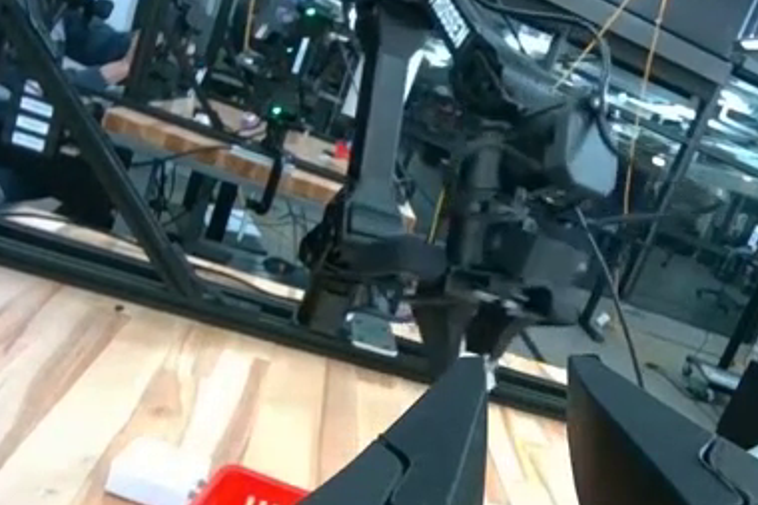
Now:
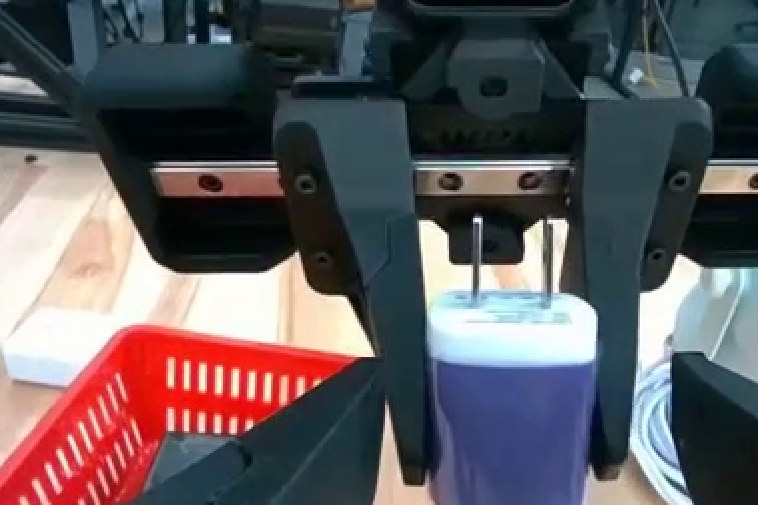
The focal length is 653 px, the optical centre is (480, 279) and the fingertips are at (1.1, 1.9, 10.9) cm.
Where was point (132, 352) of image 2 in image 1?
[228, 485]
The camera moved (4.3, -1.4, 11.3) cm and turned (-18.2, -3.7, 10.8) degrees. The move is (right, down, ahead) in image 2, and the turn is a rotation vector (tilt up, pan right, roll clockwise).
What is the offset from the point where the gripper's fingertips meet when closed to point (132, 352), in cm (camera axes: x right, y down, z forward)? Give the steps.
Match in image 1: (228, 485)
Lens distortion: small
With the camera's turn undone = (228, 485) rotated by (18.2, 3.7, -10.8) degrees = (309, 306)
Shift in x = 309 - 132 = 177 px
Pixels from centre = 309 - 480 = -171 px
Depth = (focal length · move right - pixels from centre · move ahead) / shift = (653 · 4.3 - (-171) · 11.3) / 177 = (2807.9 - (-1932.3)) / 177 = 4740.2 / 177 = 26.8 cm
Right of the camera = (x - centre x) · depth / focal length = (132 - 480) · 26.8 / 653 = -14.3 cm
Down from the camera = (y - centre y) · depth / focal length = (352 - 279) · 26.8 / 653 = 3.0 cm
Offset = (right, down, depth) - fingertips = (-14.3, 3.0, 26.8) - (1.1, 1.9, 10.9) = (-15.4, 1.1, 15.9) cm
Is that point where the fingertips would close? no
